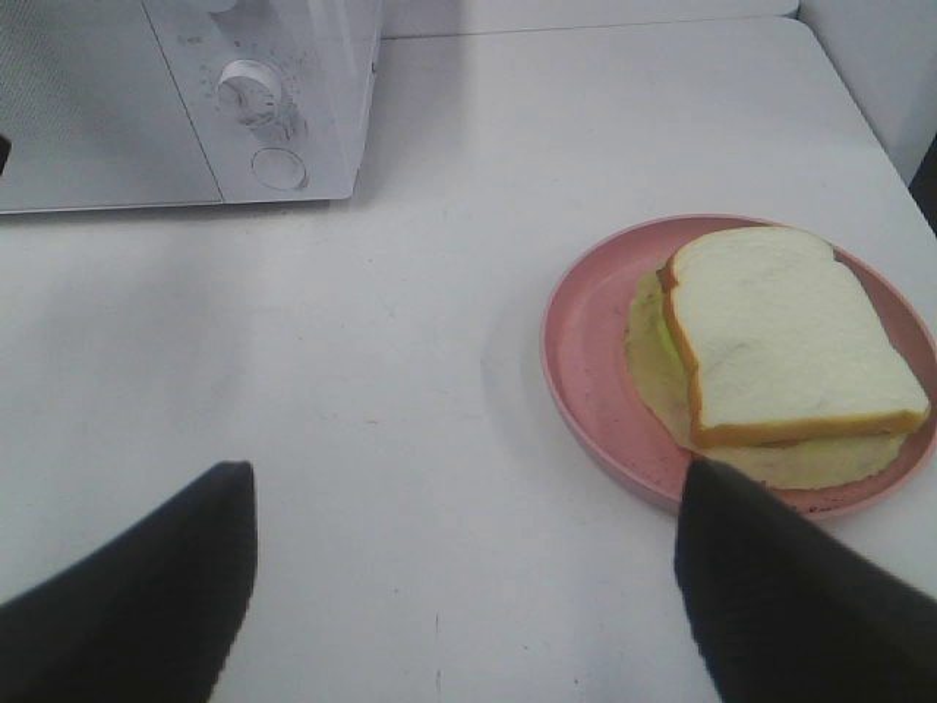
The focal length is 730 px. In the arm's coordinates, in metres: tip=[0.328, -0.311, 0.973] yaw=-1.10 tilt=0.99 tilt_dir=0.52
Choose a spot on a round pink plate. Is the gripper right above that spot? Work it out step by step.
Round pink plate: at (586, 368)
Going straight down, the gripper lands: below the image
Error right in the image ≈ 0.058 m
Error up in the image ≈ 0.182 m
Image right, in the arm's axes = (cos(yaw), sin(yaw)) = (cos(-1.10), sin(-1.10)) = (0.454, -0.891)
Image up, in the arm's axes = (-sin(yaw), cos(yaw)) = (0.891, 0.454)
Move = error right × image right + error up × image up = 0.058 × (0.454, -0.891) + 0.182 × (0.891, 0.454) = (0.188, 0.031) m
Target = tip + move = (0.328, -0.311) + (0.188, 0.031) = (0.516, -0.280) m
Distance to move = √(0.188² + 0.031²) = 0.191 m
Lined up (within 0.02 m)? 0.191 ≥ 0.02, so no
